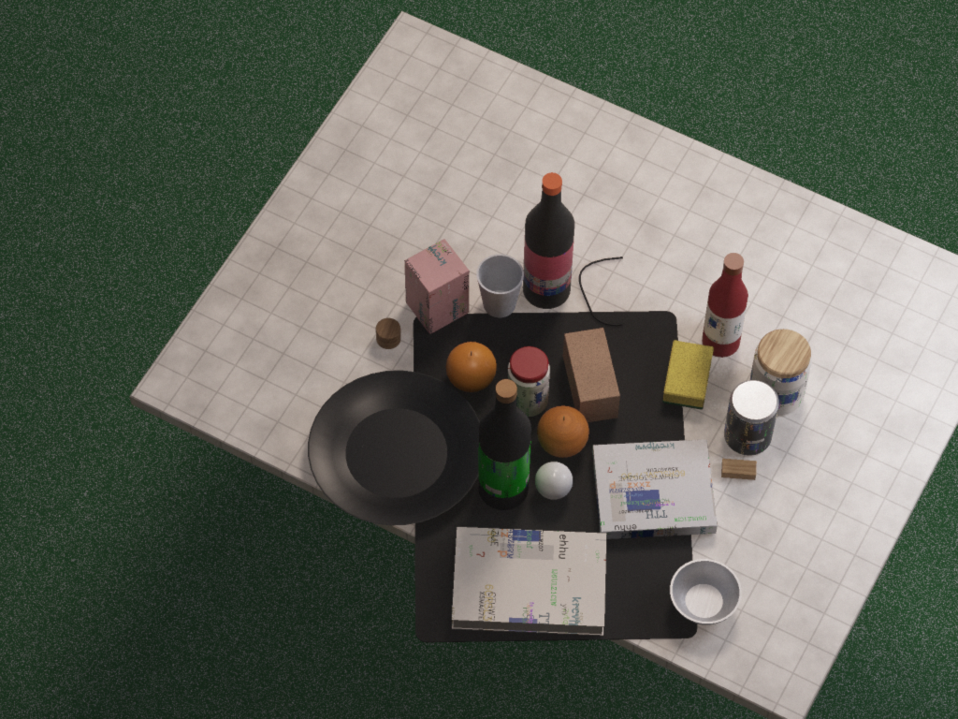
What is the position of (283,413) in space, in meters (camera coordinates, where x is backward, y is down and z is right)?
(-4.084, 0.083, -0.302)

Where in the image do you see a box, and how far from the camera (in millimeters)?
(654, 489), 3989 millimeters

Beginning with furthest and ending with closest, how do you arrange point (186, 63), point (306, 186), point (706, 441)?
point (186, 63)
point (306, 186)
point (706, 441)

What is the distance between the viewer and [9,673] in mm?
4676

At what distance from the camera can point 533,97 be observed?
14.412 ft

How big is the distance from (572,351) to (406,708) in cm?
89.6

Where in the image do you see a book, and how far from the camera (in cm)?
(529, 580), 390.4 cm

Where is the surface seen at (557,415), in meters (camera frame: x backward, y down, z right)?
(-4.001, 0.084, 0.118)

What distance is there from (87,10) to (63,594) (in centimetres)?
131.8

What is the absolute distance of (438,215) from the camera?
4272 millimetres

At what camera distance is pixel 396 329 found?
4.125 m

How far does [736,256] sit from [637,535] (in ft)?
1.451

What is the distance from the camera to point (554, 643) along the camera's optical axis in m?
4.711

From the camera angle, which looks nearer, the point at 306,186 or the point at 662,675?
the point at 306,186

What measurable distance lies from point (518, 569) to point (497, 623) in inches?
3.51

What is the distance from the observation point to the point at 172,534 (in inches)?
189.66

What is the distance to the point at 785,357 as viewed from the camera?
3.994 metres

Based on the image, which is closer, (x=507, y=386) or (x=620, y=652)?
(x=507, y=386)

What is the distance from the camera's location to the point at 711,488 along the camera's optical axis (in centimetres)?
399.1
